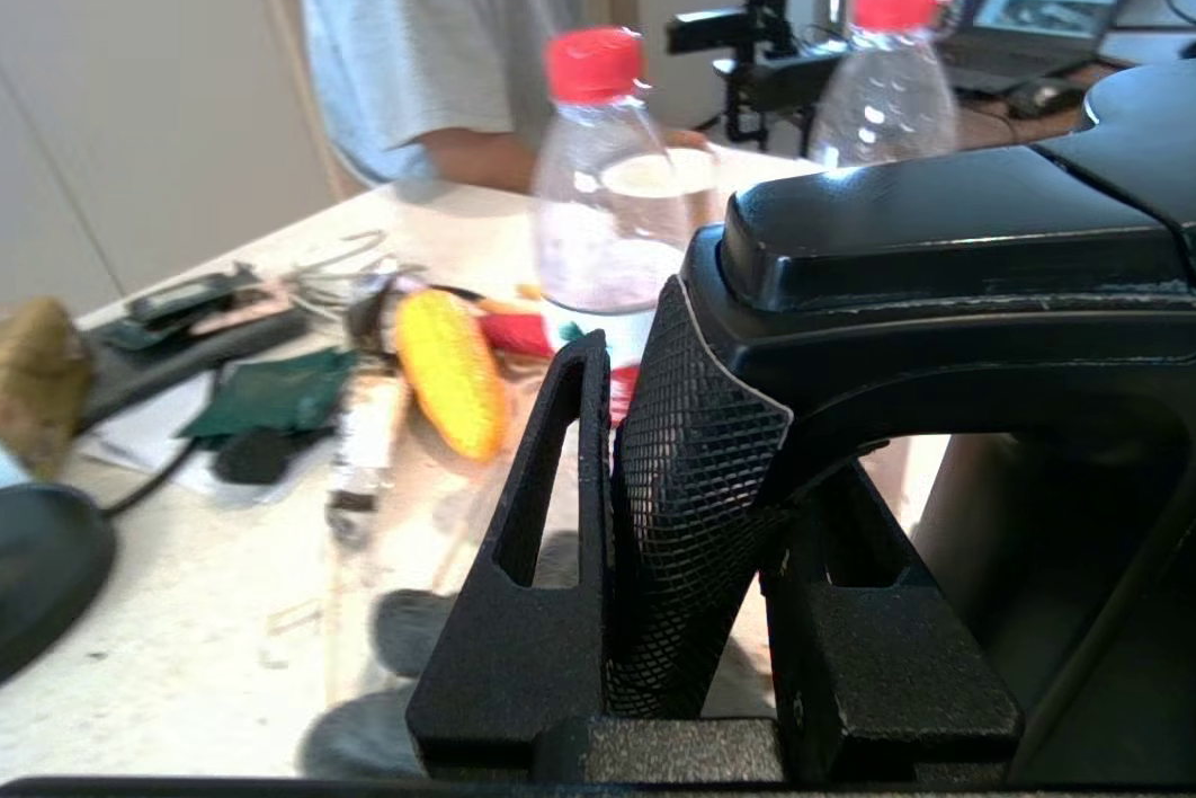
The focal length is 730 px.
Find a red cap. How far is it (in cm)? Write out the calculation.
Pixel: (595, 55)
Opposite edges: (548, 69), (642, 61)
Span in the image = sqrt((642 - 548)^2 + (69 - 61)^2) = 94 px
True span ≈ 3.2 cm
Depth = focal length * true span / span in the image = 730 * 3.2 / 94 = 24.9 cm
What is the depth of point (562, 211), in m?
0.27
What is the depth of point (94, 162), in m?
1.38
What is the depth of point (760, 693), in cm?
25.3
